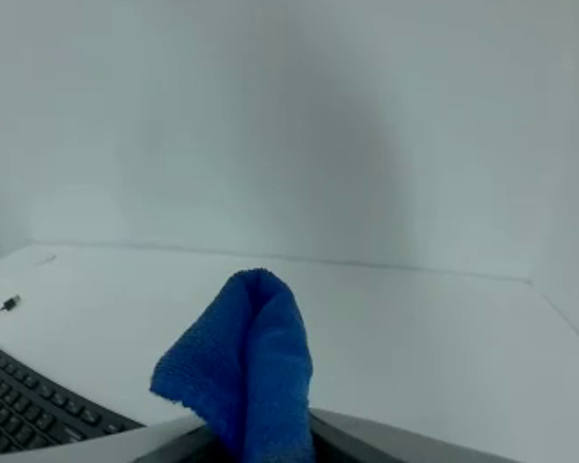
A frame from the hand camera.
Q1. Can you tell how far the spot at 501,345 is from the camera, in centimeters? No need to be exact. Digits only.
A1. 24

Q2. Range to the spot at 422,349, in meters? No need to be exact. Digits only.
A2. 0.24

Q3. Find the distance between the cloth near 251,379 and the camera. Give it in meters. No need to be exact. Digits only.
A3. 0.09

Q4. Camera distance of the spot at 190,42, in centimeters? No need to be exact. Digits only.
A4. 36

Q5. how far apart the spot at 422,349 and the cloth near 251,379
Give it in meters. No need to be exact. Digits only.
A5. 0.22

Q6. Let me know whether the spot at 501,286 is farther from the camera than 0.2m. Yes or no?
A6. yes

